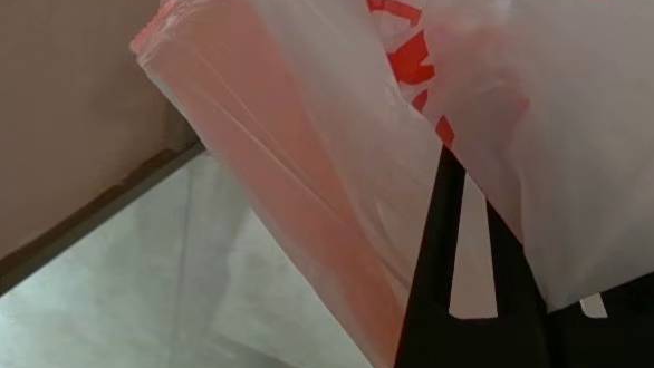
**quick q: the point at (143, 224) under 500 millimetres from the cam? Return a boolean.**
False

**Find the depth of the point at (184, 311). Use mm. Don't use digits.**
Seven hundred eighty-eight millimetres.

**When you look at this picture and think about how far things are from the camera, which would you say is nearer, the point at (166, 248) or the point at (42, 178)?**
The point at (42, 178).

